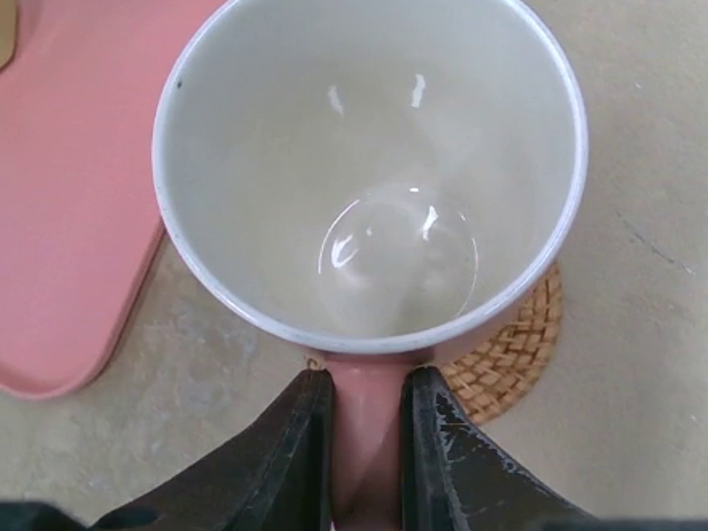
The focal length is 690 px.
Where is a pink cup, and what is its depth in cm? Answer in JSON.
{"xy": [372, 126], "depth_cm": 17.1}
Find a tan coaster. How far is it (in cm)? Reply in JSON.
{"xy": [491, 375], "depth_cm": 26.1}
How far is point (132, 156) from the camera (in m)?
0.316
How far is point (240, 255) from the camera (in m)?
0.149
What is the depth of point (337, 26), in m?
0.149
